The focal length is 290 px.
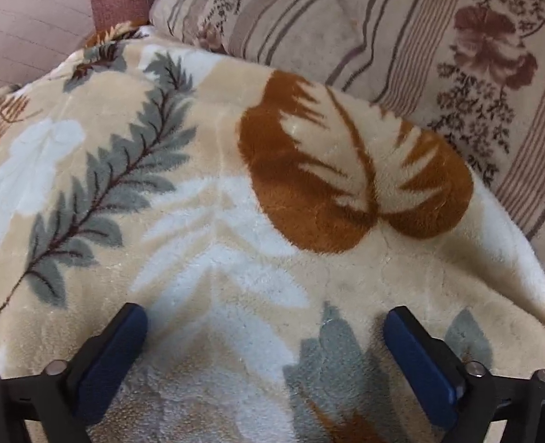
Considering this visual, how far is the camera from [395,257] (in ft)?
0.416

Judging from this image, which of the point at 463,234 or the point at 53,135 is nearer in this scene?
the point at 463,234

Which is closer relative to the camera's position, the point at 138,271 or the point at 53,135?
the point at 138,271

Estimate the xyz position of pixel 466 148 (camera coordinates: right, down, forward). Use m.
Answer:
(0.108, -0.040, 0.131)

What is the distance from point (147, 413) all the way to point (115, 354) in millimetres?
28

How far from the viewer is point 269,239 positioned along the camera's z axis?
0.435 ft

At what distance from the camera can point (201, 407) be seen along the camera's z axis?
0.087 m

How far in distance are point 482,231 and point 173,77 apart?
9.32 inches

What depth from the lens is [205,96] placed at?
0.590 feet

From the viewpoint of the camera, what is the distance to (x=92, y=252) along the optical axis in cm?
12.3

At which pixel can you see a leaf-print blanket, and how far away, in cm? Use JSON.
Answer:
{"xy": [211, 197], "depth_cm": 14.7}

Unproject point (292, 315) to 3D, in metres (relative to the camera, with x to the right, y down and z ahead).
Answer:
(0.008, 0.037, 0.111)

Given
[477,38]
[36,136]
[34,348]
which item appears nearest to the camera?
[34,348]

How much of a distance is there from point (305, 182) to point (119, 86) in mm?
195

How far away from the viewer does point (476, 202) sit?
10.5 cm

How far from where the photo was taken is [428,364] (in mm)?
71

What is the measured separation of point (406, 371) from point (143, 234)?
12.9 cm

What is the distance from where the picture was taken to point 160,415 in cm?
8.2
